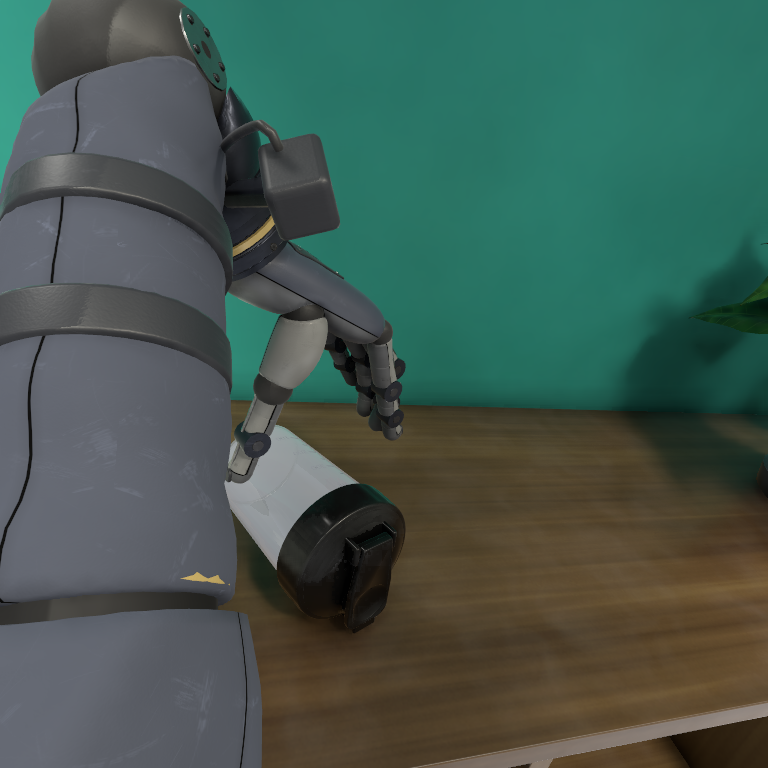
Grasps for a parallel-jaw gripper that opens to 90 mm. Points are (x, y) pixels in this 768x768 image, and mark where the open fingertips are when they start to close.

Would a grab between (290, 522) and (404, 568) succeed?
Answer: Yes

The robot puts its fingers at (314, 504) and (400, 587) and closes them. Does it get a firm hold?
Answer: Yes

